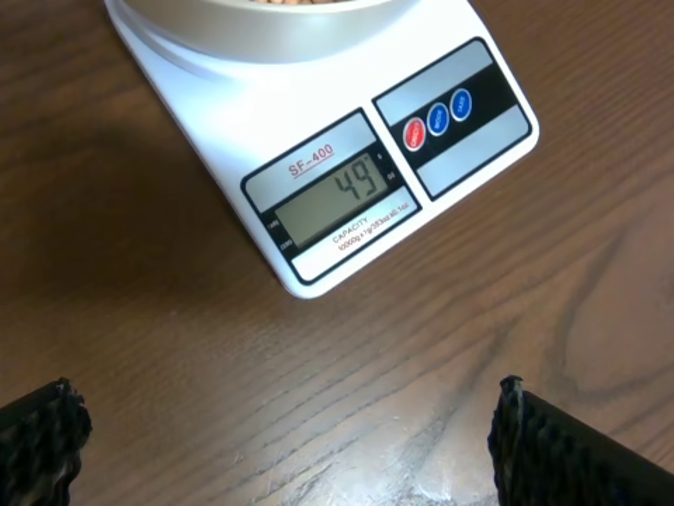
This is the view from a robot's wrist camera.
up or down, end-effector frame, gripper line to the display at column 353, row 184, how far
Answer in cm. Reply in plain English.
The up/down move of the end effector in its own frame that lines it up with the display at column 353, row 184 is 0.9 centimeters up.
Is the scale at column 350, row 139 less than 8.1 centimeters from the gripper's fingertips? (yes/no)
no
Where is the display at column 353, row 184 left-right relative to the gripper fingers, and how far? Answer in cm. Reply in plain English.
The side offset from the fingertips to the display at column 353, row 184 works out to 2.8 centimeters to the right.
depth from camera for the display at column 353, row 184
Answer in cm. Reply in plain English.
In camera coordinates, the display at column 353, row 184 has a depth of 20.7 centimeters.
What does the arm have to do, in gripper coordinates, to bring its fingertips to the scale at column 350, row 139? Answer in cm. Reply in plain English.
In the end effector's own frame, reaching the scale at column 350, row 139 takes a move of 2.7 centimeters to the right, 2.7 centimeters up and 13.9 centimeters forward.
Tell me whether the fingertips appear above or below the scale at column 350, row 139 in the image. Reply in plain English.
In the image, the fingertips are below the scale at column 350, row 139.
